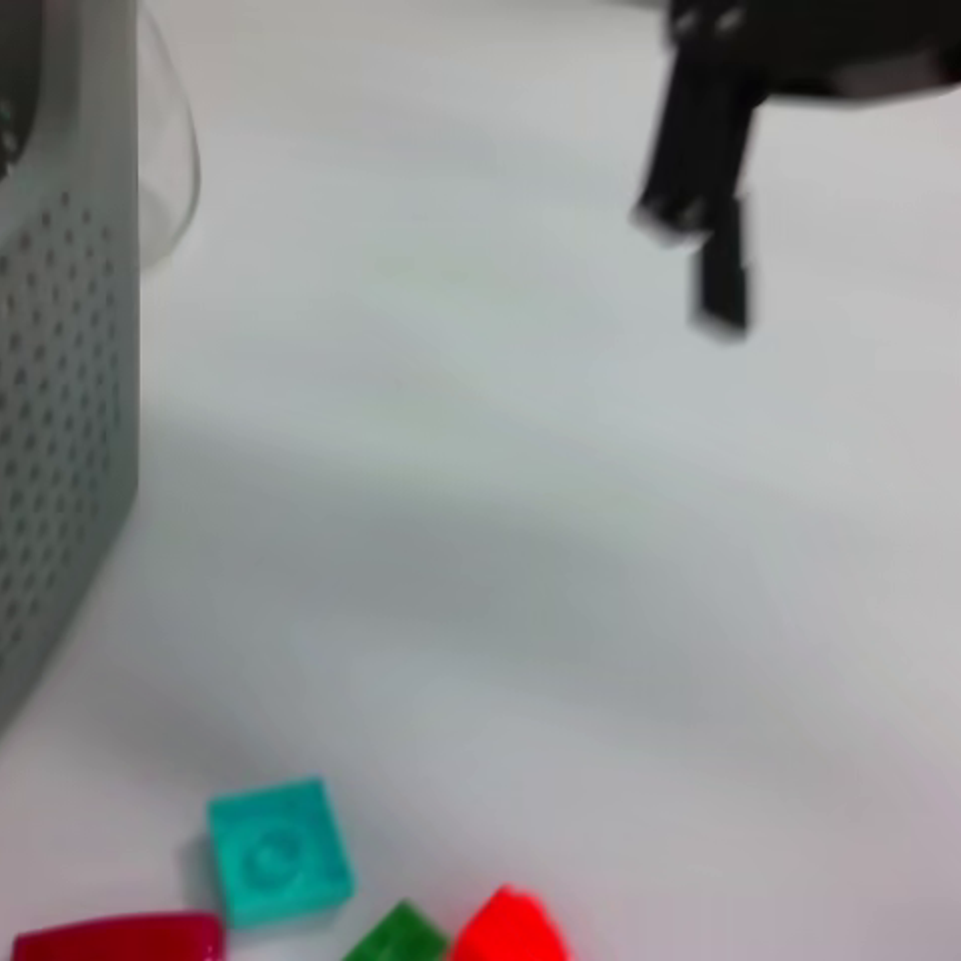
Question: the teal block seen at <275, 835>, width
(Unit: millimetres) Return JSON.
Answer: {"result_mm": 31}

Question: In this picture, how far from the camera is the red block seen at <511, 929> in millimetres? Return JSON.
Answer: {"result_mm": 292}

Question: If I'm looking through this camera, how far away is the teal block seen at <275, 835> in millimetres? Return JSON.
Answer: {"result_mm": 312}

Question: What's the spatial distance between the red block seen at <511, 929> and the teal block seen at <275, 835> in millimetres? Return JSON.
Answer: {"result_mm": 63}

